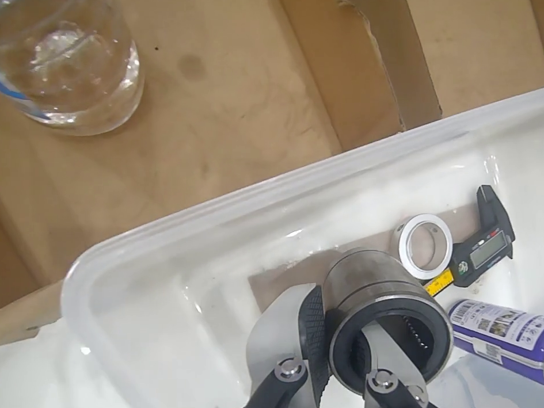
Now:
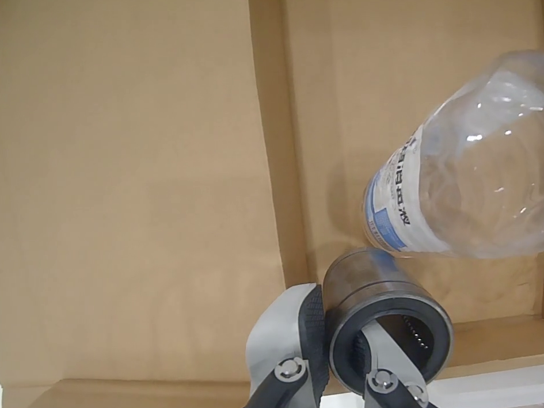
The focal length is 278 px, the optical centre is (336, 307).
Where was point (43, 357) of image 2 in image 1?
out of view
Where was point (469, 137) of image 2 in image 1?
out of view
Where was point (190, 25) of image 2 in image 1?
out of view
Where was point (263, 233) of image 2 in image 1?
out of view
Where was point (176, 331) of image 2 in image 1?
out of view
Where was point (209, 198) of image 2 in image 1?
out of view
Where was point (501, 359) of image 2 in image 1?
hidden
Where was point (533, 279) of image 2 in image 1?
[315, 121]
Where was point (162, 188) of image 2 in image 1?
out of view
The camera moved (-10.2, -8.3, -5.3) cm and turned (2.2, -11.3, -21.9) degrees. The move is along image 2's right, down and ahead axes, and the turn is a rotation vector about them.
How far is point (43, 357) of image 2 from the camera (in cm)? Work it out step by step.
Match in image 1: out of view, so can't triangulate
Depth by eye: about 20.6 cm
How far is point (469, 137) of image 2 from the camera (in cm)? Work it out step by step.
Match in image 1: out of view, so can't triangulate
Depth by eye: about 8.0 cm
